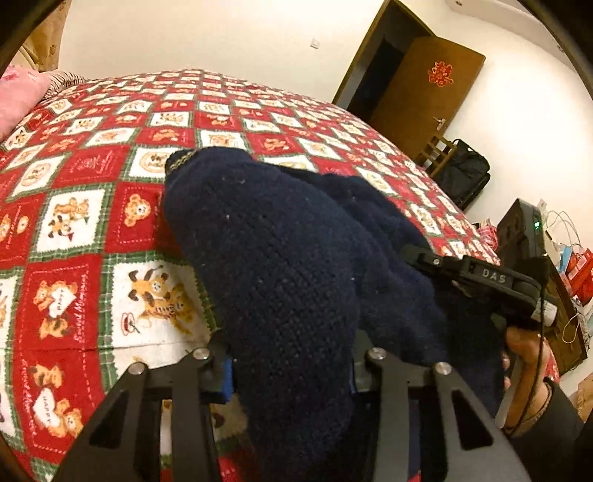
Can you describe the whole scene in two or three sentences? A dark navy knitted garment is held up in front of a bed with a red and white patchwork-style cover decorated with cartoon animals. A gripper's jaws are at the bottom of the view, and a hand on the right holds another dark device. Behind the bed are pale walls, an open brown door with a red decoration, and a black bag.
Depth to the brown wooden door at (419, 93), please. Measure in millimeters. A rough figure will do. 1715
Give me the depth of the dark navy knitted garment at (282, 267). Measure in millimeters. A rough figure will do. 79
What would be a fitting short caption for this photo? Gripper handling knitwear over a bed
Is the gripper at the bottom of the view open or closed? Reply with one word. Open
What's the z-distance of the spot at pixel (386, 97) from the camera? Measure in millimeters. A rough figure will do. 2130
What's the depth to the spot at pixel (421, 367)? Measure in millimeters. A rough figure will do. 69
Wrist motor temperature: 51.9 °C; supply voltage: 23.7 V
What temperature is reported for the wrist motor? 51.9 °C
